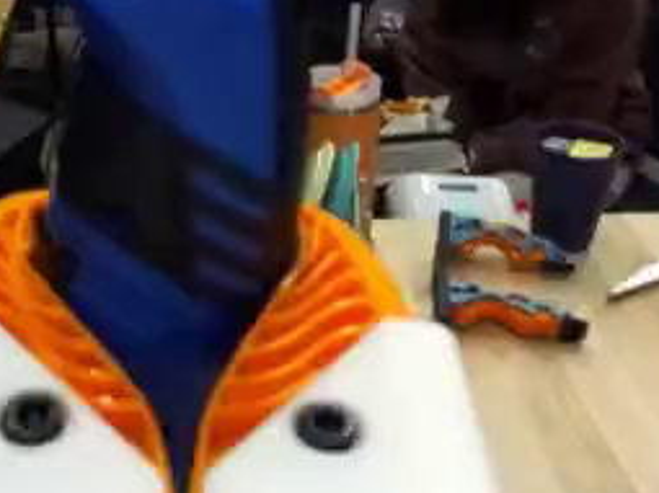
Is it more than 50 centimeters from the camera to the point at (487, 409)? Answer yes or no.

Yes

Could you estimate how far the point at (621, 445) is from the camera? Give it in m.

About 0.714 meters

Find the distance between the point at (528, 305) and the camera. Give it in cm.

About 81.7 centimeters

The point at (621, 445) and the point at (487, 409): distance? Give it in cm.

About 9.0 centimeters

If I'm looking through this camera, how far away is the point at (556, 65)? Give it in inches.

About 59.4 inches

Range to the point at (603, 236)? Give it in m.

About 0.964 meters

